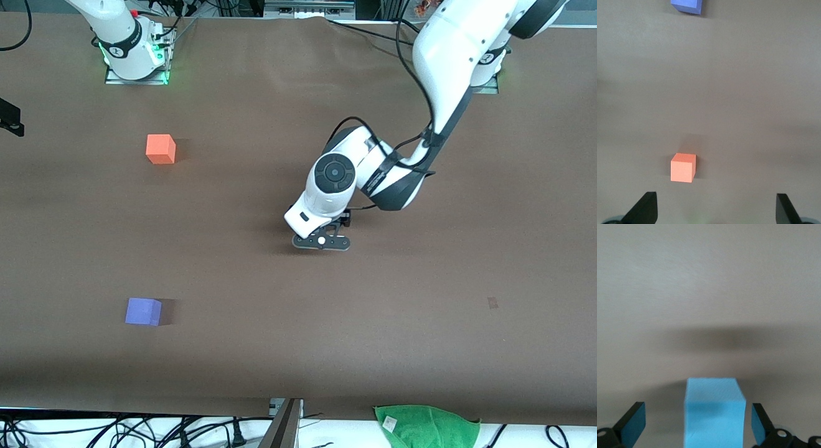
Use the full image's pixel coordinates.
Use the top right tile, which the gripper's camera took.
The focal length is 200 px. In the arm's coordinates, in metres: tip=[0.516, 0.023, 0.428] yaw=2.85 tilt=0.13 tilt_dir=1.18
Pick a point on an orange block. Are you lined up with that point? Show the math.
Orange block: at (683, 168)
Spot straight below the gripper: (728, 107)
Gap right in the picture ≈ -0.128 m
Gap up in the picture ≈ -0.164 m
Picture right, in the arm's axes = (cos(yaw), sin(yaw)) = (cos(2.85), sin(2.85)) = (-0.958, 0.287)
Picture up, in the arm's axes = (-sin(yaw), cos(yaw)) = (-0.287, -0.958)
Move = gap right × picture right + gap up × picture up = -0.128 × (-0.958, 0.287) + (-0.164) × (-0.287, -0.958) = (0.170, 0.120) m
Goal = tip + move = (0.516, 0.023) + (0.170, 0.120) = (0.686, 0.143) m
Distance to move = √(0.170² + 0.120²) = 0.208 m
Lined up (within 0.02 m)? 0.208 ≥ 0.02, so no
